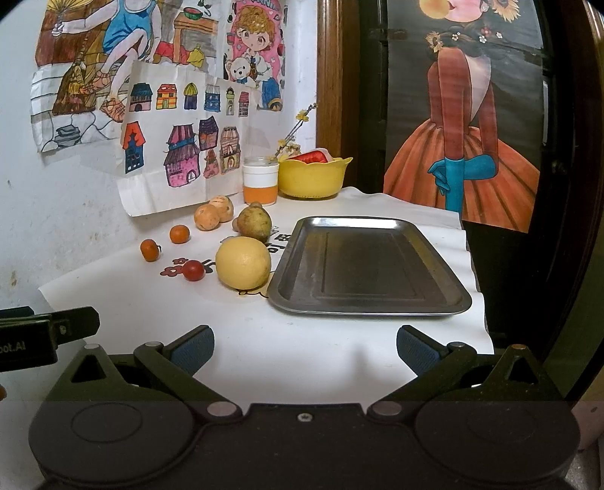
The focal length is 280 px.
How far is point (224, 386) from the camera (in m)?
0.176
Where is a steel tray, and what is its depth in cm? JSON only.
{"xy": [340, 264], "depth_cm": 36.0}
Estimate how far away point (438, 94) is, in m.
0.770
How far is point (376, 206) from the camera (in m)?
0.662
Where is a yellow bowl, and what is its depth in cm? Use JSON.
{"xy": [307, 181], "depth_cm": 64.5}
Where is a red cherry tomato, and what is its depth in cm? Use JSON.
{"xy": [193, 271], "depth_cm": 30.2}
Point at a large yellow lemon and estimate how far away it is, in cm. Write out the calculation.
Pixel: (242, 259)
Opposite edges: (243, 236), (243, 290)
Apparent size = 290 − 236 = 54 px
Physical size ≈ 5.5 cm
Distance = focal length × physical size / apparent size = 280 × 5.5 / 54 = 28.5 cm
